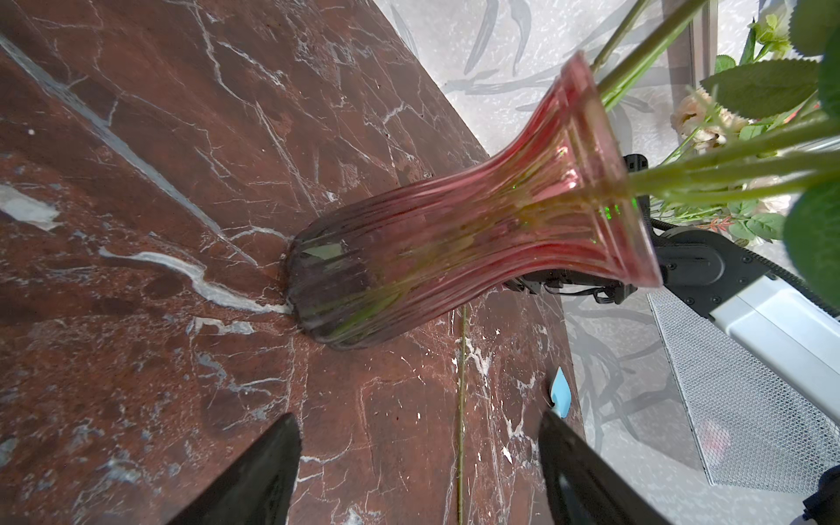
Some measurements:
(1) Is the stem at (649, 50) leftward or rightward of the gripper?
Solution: Right.
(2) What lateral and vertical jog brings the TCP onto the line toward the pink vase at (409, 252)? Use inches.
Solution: 0.1 in left, 0.8 in up.
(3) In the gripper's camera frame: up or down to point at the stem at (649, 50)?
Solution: Up.
